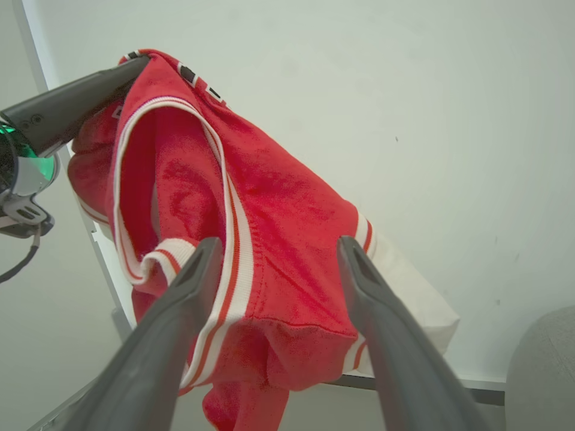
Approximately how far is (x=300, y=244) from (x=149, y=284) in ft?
0.265

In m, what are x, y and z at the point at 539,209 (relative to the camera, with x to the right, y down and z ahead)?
(0.422, -0.011, 0.482)

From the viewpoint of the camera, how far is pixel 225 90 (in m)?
0.665

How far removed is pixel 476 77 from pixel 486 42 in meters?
0.050

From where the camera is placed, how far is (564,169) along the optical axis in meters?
0.456

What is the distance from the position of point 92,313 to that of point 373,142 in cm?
100.2

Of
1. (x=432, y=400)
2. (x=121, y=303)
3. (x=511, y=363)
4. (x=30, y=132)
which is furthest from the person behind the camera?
(x=121, y=303)

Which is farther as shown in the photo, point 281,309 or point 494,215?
point 494,215

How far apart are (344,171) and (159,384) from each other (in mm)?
577

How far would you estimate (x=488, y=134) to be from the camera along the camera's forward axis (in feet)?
1.606

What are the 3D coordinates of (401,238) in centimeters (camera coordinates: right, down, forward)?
(22.8, 4.6, 58.7)

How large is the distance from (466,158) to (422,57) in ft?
0.608

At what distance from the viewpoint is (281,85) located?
2.010 feet

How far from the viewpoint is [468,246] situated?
0.540 metres

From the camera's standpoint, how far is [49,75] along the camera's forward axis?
876mm

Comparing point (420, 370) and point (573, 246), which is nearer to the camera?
point (420, 370)

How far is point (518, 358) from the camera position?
404 millimetres

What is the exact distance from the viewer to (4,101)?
72.5 centimetres

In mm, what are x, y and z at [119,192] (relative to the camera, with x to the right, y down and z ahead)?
(-85, -12, 148)

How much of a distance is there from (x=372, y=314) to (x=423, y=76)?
547 mm

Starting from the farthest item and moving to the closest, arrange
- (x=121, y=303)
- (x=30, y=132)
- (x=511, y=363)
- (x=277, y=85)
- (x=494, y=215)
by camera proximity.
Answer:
(x=121, y=303) → (x=277, y=85) → (x=494, y=215) → (x=511, y=363) → (x=30, y=132)

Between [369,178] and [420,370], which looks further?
[369,178]

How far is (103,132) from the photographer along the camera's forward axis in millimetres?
168
